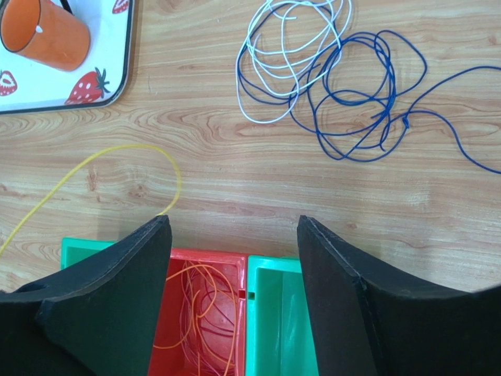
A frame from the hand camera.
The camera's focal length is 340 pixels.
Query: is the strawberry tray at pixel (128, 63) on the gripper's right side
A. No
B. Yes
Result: A.
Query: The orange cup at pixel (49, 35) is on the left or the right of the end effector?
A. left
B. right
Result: A.
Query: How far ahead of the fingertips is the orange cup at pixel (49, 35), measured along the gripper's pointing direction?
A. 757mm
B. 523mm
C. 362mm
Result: C.
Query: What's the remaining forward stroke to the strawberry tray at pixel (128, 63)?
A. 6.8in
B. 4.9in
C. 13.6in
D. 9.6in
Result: C.
